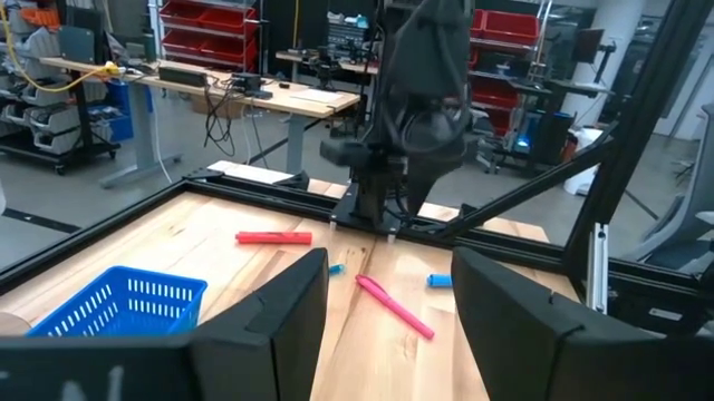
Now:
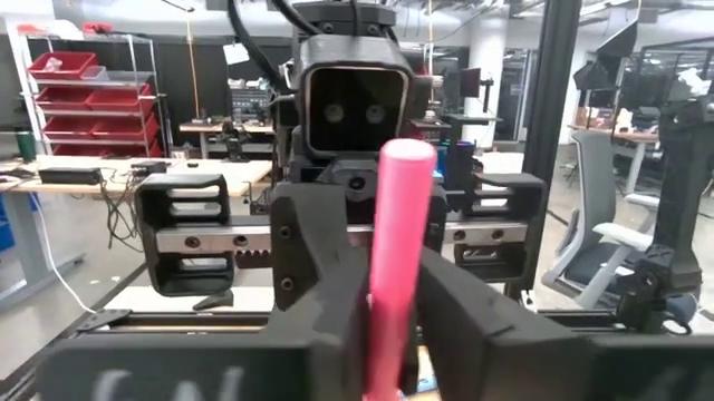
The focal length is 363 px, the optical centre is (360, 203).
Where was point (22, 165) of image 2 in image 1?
[146, 63]
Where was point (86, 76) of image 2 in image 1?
out of view
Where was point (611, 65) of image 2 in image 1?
out of view
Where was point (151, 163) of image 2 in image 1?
[249, 75]
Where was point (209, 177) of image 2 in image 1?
moved
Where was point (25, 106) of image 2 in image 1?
[149, 20]
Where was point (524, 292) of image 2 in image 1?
[598, 225]
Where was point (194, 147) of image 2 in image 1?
[286, 77]
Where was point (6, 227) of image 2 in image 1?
[128, 120]
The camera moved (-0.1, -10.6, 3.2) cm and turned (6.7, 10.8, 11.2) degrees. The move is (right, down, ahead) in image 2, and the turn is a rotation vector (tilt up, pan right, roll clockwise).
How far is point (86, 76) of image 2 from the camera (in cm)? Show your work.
Same point in image 1: out of view, so can't triangulate
Depth ≈ 403.1 cm
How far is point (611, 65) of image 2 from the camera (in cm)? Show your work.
Same point in image 1: out of view, so can't triangulate
Depth ≈ 415.5 cm
